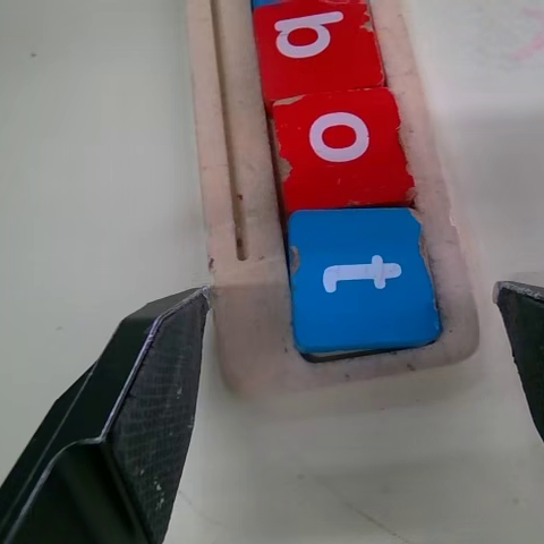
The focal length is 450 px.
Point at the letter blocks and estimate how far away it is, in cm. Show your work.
Position in the image: (336, 149)
Opposite edges: (284, 157), (400, 145)
Size in the image = √((400 − 284)² + (157 − 145)²) = 117 px
Physical size ≈ 2.8 cm
Depth = focal length × physical size ÷ size in the image = 450 × 2.8 ÷ 117 = 10.8 cm
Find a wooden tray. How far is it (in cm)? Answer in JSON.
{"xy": [337, 375], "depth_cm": 10.1}
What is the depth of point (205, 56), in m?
0.12
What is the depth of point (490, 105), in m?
0.12
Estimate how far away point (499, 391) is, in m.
0.10
